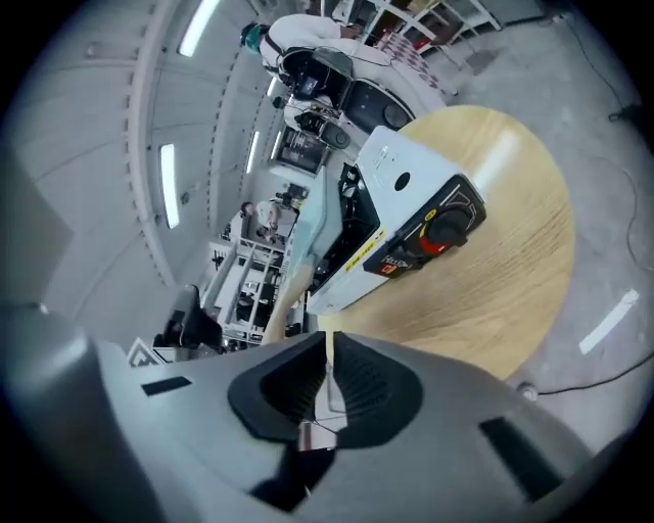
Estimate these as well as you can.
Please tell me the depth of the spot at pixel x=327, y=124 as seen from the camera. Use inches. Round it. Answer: 65 in
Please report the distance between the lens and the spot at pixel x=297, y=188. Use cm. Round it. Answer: 589 cm
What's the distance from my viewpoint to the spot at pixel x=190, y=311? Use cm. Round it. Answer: 20 cm
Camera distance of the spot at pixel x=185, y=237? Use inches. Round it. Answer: 102 in
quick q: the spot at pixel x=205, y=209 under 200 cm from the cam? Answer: No
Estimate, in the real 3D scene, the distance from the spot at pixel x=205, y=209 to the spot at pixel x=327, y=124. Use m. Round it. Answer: 3.46 m
